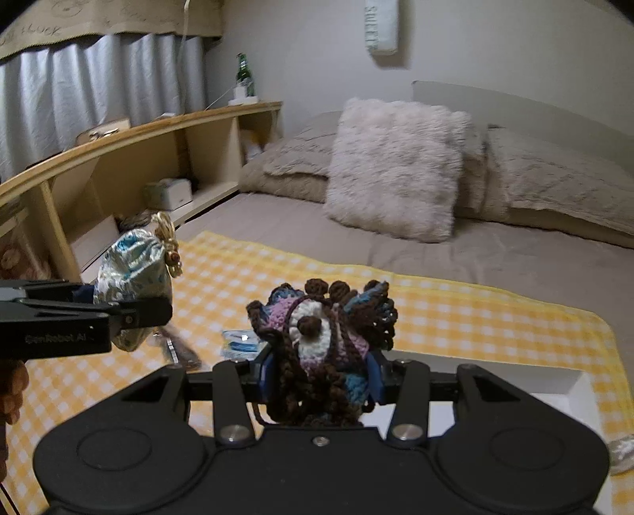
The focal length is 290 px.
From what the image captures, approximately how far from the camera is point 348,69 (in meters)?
0.97

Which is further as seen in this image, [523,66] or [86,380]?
[523,66]

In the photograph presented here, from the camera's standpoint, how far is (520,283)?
51.4 cm

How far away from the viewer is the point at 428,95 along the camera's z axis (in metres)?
0.93

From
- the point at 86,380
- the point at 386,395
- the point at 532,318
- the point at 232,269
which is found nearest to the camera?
the point at 386,395

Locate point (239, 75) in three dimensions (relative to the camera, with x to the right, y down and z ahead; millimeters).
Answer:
(-368, -873, 1044)

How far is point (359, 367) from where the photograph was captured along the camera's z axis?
118 millimetres

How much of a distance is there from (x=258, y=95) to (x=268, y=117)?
147 mm

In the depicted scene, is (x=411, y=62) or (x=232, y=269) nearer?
(x=232, y=269)

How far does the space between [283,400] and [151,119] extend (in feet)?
3.80

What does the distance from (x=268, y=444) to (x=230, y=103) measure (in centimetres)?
118.8

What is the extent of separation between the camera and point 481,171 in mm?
752

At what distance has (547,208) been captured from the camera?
65.7 centimetres

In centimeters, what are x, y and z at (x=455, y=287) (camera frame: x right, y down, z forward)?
(24.7, 2.4, 51.5)

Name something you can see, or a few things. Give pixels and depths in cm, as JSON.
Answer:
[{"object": "small blue-white packet", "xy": [239, 342], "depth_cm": 42.2}, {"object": "white tray", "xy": [556, 382], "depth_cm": 28.7}, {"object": "cloth", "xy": [455, 317], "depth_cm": 45.3}]

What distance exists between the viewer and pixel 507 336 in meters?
0.40

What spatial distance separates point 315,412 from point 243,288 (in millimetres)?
460

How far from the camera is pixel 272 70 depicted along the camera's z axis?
1.05 meters
